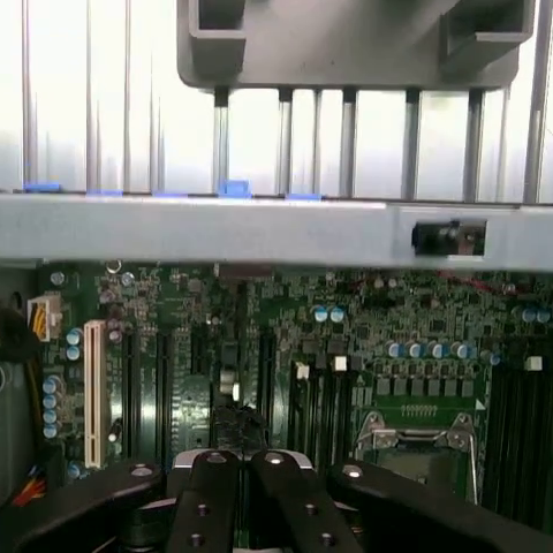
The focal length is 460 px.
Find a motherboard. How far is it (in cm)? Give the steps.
Position in the image: (370, 365)
Endpoints: (43, 372), (491, 386)
Apparent size = sqrt((491 - 43)**2 + (386 - 372)**2) = 448 px
True size ~ 27.4 cm
Distance from the camera = focal length * true size / apparent size = 460 * 27.4 / 448 = 28.1 cm
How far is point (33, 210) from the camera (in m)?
0.12
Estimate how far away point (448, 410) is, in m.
0.28
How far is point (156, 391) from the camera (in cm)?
27.5
